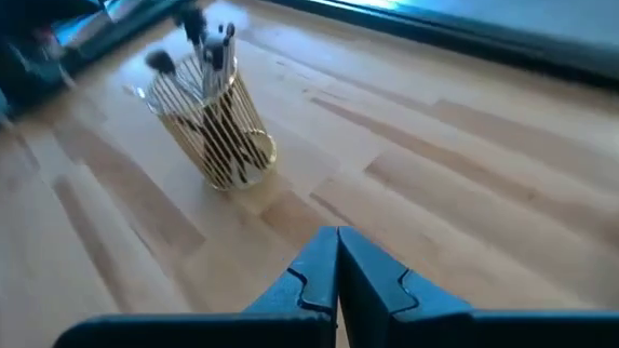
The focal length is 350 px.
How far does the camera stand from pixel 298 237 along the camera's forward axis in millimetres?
282

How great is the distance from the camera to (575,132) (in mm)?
279

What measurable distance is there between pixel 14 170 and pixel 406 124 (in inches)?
19.23

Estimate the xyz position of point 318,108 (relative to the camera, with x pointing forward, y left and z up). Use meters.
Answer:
(0.375, -0.009, 0.070)

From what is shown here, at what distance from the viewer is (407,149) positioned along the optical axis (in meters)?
0.310

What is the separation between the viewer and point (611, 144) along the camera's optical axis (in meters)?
0.265

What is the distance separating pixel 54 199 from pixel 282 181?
271mm

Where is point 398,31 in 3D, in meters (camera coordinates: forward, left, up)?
(0.419, -0.106, 0.169)

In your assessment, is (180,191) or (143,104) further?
(143,104)

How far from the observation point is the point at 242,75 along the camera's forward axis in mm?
453

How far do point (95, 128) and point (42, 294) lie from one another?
232 millimetres

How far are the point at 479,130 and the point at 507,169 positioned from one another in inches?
1.82

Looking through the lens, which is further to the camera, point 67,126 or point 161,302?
point 67,126

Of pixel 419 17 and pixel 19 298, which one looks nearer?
pixel 19 298

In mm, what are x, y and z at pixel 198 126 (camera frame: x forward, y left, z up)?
(275, 87, 37)

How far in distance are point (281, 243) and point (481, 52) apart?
278 millimetres

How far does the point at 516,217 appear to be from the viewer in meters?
0.248

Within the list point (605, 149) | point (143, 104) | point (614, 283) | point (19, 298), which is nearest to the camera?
point (614, 283)

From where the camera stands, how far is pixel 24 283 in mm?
322

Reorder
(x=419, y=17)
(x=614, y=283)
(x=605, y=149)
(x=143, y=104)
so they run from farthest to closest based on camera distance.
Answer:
(x=143, y=104) > (x=419, y=17) > (x=605, y=149) > (x=614, y=283)

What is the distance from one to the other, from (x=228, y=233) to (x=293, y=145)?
10.8 cm

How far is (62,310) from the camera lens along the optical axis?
293 mm

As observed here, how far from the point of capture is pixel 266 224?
297 mm
